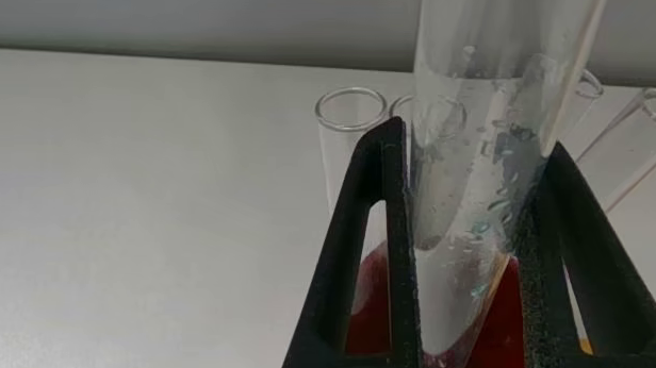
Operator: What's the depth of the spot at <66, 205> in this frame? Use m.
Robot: 0.33 m, roughly.
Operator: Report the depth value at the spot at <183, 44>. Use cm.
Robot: I'd estimate 37 cm.
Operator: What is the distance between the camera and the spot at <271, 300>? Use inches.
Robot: Looks like 13 in.
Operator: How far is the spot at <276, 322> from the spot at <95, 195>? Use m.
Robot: Just about 0.10 m.
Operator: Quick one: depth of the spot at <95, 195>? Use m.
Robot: Its depth is about 0.33 m.
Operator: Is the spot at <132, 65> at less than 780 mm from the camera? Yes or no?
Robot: yes
